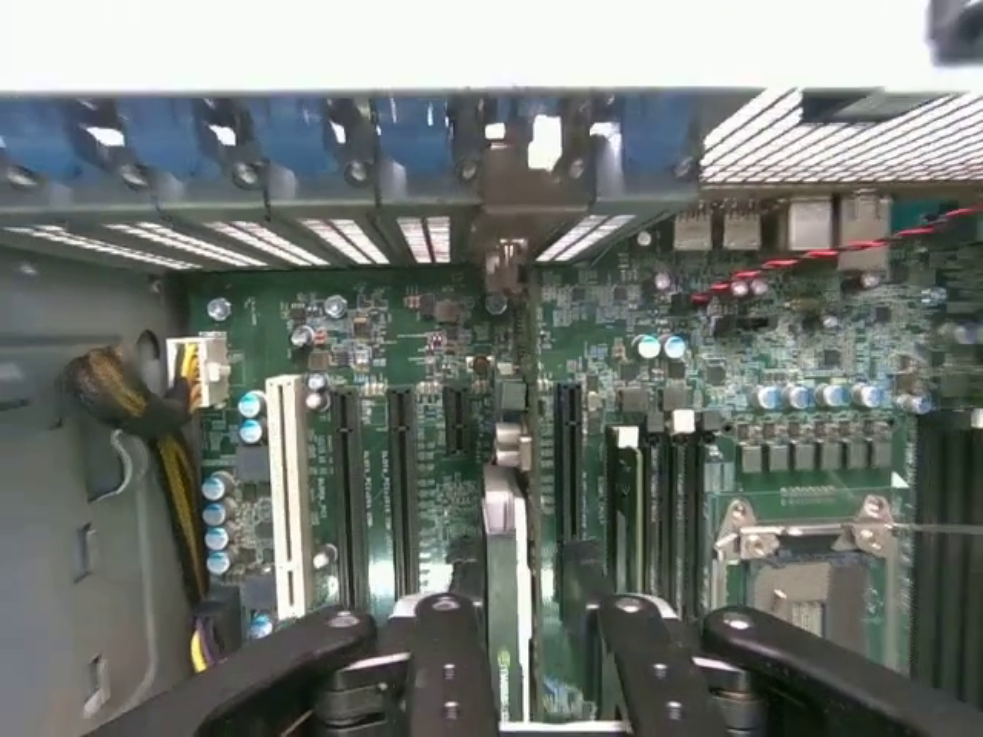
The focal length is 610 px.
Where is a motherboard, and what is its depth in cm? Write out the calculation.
Location: (691, 418)
Endpoints: (203, 513), (914, 448)
Size in the image = √((914 − 203)² + (513 − 448)²) = 714 px
Actual size ≈ 27.2 cm
Distance from the camera = focal length × actual size ÷ size in the image = 610 × 27.2 ÷ 714 = 23.2 cm
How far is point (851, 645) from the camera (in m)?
0.24
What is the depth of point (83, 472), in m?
0.17
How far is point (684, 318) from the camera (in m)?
0.23
